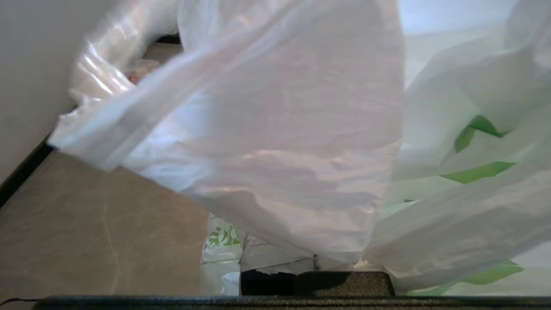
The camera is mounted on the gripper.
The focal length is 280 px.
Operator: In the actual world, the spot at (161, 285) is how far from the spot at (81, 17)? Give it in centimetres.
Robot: 105.3 centimetres
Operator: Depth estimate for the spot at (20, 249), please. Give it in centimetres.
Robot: 75.4 centimetres
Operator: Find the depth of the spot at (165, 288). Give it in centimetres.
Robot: 68.0 centimetres
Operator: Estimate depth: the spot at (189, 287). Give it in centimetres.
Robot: 68.1 centimetres
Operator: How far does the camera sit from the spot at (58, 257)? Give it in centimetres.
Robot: 73.8 centimetres
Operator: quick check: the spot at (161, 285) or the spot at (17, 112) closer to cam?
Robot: the spot at (161, 285)
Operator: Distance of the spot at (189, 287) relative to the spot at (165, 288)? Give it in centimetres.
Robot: 5.7 centimetres
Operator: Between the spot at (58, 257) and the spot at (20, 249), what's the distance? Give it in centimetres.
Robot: 11.9 centimetres
